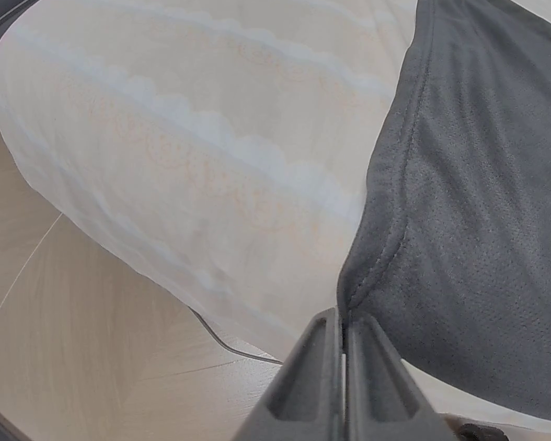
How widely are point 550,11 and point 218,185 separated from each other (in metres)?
0.596

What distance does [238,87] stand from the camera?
0.137 meters

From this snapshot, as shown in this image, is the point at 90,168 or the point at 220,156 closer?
the point at 220,156

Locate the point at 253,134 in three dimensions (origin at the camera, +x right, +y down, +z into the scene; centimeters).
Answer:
(-1.1, -3.9, 12.5)

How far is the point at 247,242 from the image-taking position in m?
0.117

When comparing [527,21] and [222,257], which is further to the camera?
[527,21]

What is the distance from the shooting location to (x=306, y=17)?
0.168 metres

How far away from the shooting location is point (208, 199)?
4.78 inches

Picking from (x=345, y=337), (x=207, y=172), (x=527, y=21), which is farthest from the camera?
(x=527, y=21)

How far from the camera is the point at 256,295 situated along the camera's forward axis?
12.3cm

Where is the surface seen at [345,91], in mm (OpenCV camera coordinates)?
(36, -70, 134)

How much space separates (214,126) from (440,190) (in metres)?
0.110

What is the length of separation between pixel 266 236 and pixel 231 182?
28 millimetres

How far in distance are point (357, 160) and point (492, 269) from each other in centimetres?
7.4

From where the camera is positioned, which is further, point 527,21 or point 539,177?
point 527,21

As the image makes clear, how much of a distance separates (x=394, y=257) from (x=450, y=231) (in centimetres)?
2.8

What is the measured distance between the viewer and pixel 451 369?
3.32 inches

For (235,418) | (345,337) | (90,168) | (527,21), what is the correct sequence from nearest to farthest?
1. (345,337)
2. (90,168)
3. (527,21)
4. (235,418)

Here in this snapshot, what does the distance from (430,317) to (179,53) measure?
7.61 inches

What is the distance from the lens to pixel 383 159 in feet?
0.369

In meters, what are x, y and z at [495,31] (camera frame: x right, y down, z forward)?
(0.179, -0.158, 0.144)

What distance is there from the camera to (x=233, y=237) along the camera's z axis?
11.9 centimetres

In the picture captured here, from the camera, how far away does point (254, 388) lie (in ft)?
1.554
